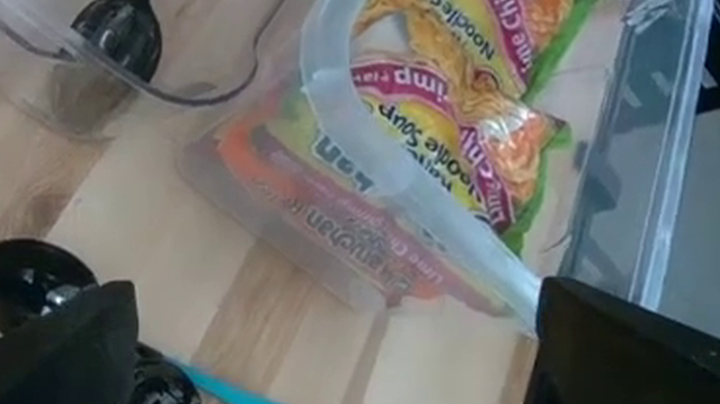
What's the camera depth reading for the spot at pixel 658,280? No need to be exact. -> Around 28 cm
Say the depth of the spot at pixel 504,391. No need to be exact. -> Around 44 cm
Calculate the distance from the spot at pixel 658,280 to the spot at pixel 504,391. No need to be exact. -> Around 19 cm
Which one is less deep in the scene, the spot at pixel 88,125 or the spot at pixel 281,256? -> The spot at pixel 88,125
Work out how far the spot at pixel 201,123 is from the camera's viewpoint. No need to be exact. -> Around 32 cm
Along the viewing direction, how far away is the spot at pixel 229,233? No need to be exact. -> Around 32 cm
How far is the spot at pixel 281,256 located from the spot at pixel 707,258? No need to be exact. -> Around 262 cm
